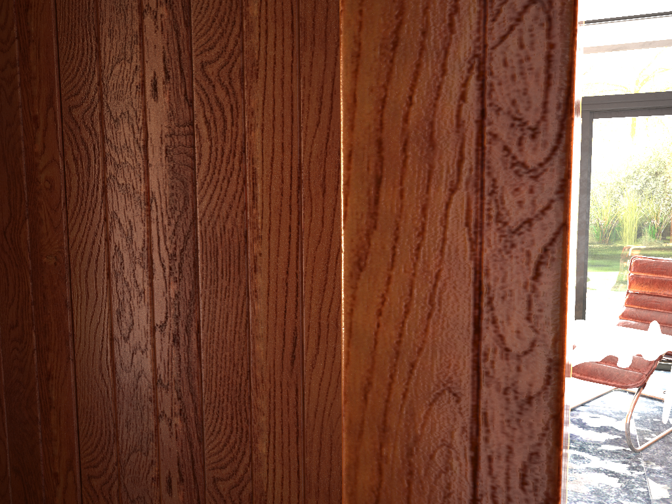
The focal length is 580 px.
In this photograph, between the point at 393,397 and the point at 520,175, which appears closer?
the point at 520,175

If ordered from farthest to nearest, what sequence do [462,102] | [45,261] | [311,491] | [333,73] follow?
[45,261]
[311,491]
[333,73]
[462,102]

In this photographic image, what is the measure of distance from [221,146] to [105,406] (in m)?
0.66

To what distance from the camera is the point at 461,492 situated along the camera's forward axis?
40 centimetres

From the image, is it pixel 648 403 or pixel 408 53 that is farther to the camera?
pixel 648 403

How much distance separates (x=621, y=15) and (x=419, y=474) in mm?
4636

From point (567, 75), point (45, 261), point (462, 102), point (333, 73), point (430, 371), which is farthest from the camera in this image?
point (45, 261)

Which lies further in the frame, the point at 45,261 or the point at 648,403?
the point at 648,403

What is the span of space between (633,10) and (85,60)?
4.04m

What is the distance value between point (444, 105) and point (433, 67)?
1.0 inches

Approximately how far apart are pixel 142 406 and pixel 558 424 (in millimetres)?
1098

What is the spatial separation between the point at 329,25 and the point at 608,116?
3936mm

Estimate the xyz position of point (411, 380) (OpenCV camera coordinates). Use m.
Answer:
(0.05, 0.09, 0.40)

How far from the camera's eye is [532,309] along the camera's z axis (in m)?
0.37

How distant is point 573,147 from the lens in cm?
37

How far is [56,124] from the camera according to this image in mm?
1301

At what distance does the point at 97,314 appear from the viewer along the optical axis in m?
1.31

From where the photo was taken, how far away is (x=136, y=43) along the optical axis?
1194 millimetres

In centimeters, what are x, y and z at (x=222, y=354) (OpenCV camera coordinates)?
(-23, 21, 119)

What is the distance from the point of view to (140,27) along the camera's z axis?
1.19m

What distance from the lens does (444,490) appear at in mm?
403

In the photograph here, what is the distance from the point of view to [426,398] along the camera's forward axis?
0.40m

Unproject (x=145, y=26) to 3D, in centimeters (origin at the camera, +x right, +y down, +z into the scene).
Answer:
(-39, -46, 118)
